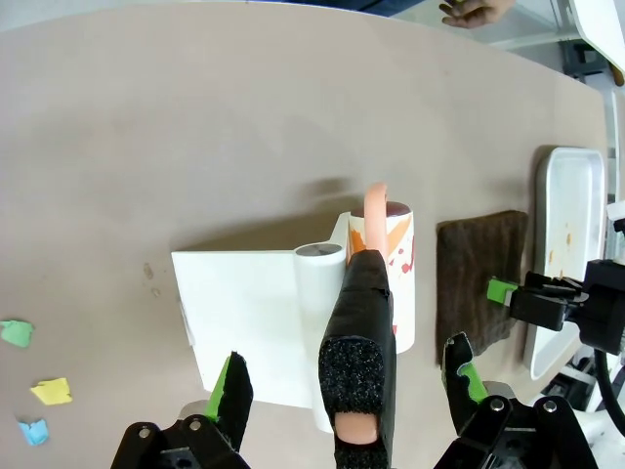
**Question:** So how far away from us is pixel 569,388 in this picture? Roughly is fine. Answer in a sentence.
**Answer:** The range from the camera to pixel 569,388 is 174 cm.

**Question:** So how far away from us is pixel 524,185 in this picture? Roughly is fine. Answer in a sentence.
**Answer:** The range from the camera to pixel 524,185 is 39 cm.

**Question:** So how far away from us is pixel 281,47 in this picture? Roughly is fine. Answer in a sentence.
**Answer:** The range from the camera to pixel 281,47 is 22 cm.

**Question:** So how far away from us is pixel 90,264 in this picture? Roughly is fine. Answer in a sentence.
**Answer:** The range from the camera to pixel 90,264 is 18 cm.

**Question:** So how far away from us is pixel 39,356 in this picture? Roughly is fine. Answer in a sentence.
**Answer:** The range from the camera to pixel 39,356 is 17 cm.

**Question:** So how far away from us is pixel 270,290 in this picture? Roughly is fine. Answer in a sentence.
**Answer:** The range from the camera to pixel 270,290 is 19 cm.

